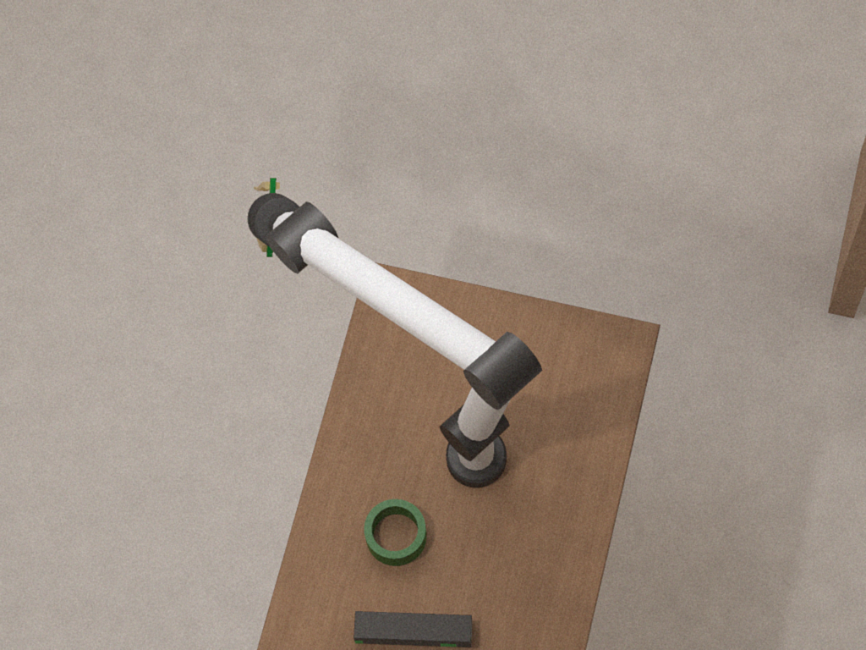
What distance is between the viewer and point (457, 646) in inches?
141.61

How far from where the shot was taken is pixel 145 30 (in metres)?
4.873

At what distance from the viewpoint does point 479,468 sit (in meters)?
3.669

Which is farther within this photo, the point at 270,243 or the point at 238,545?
the point at 238,545

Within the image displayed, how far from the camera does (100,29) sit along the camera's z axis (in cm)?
487.9

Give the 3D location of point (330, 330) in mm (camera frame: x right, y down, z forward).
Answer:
(-212, 11, 4601)

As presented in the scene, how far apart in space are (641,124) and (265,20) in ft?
2.798

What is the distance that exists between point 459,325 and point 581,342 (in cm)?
61.9

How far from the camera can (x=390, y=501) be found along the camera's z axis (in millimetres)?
3647

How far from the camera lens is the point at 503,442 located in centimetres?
369.5

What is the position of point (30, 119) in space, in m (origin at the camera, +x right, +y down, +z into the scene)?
(-0.869, -0.442, 4.804)

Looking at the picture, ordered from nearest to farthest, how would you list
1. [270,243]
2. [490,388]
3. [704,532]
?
[490,388] → [270,243] → [704,532]

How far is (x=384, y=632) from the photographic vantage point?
357.8 centimetres

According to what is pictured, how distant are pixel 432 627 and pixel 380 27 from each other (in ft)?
5.614

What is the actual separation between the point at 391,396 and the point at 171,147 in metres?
1.223

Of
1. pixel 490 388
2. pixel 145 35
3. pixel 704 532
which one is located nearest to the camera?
pixel 490 388

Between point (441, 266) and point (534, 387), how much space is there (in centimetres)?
92.5

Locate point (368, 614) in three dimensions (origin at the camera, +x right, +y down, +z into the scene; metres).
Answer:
(-0.104, 0.465, 3.590)

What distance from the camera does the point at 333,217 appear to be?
4.694 metres

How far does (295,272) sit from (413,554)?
52.7cm

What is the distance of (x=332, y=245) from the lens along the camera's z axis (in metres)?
3.366

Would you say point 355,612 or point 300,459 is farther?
point 300,459

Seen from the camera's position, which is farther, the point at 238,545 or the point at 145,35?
the point at 145,35
